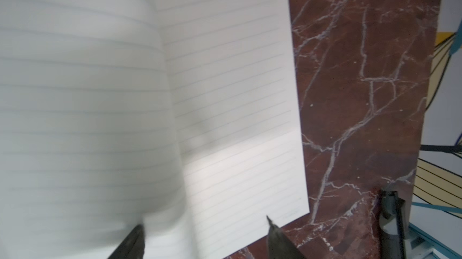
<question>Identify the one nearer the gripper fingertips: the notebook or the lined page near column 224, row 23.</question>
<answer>The notebook.</answer>
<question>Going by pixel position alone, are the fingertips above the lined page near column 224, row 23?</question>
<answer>No.</answer>
